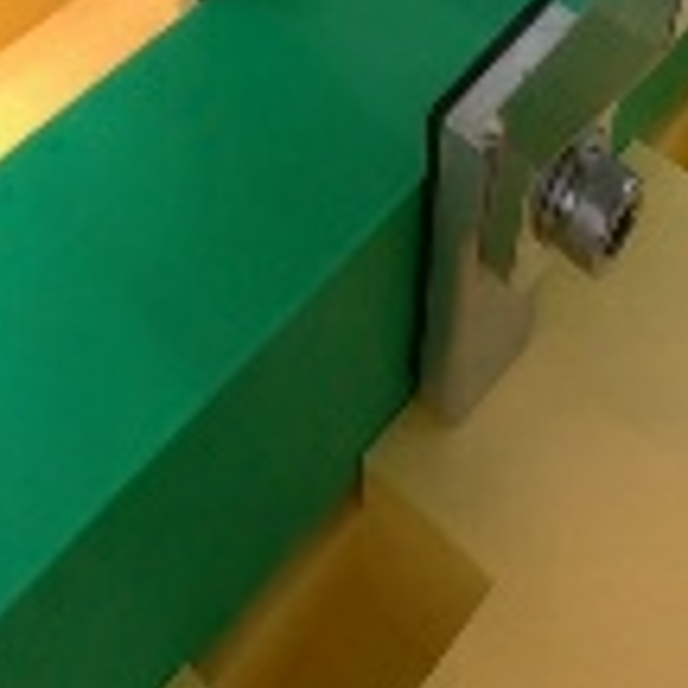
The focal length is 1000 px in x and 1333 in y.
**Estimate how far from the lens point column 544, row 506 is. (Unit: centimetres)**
13.1 centimetres

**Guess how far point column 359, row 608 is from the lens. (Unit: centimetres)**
15.0 centimetres

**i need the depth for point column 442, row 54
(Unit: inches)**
5.0 inches

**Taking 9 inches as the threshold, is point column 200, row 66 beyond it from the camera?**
no

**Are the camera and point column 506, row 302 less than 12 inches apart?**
yes

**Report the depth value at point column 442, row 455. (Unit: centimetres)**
13.6 centimetres

